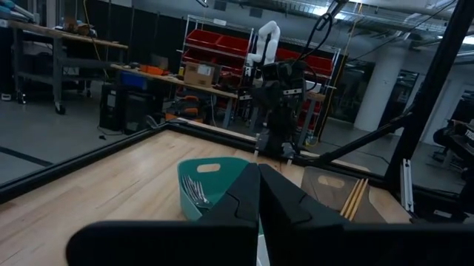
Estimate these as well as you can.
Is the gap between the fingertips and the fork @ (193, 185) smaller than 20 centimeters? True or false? false
